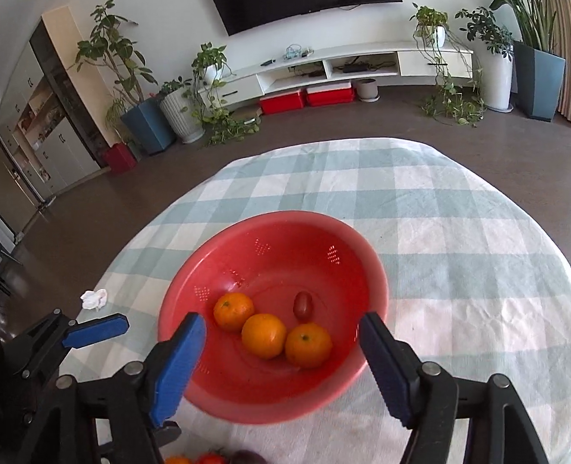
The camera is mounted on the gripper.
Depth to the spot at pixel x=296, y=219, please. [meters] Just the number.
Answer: 0.25
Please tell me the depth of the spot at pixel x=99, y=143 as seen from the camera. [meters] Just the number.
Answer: 2.41
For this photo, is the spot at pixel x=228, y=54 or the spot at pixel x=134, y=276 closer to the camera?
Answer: spot at pixel x=134, y=276
